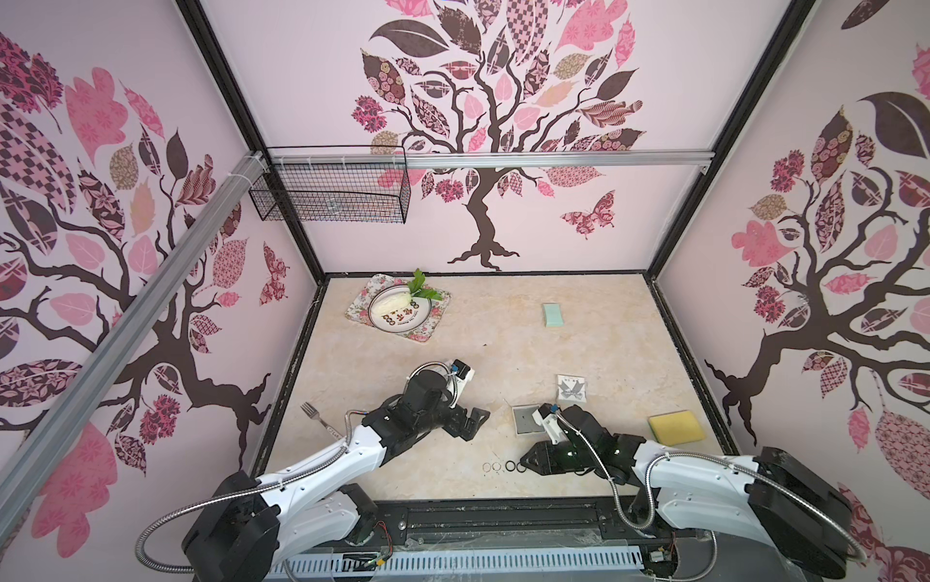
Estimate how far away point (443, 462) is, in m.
0.837
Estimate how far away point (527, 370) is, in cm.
98.8
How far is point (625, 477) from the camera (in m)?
0.618
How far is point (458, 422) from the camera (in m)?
0.716
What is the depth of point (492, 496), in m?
0.790
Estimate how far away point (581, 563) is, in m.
0.712
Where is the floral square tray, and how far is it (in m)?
(387, 303), 1.082 m
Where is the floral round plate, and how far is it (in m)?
(393, 309), 1.096 m
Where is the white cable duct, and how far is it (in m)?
(500, 561), 0.713 m
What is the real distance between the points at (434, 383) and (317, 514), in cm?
27.3
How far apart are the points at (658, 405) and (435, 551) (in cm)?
65.2
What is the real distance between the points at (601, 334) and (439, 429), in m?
0.601
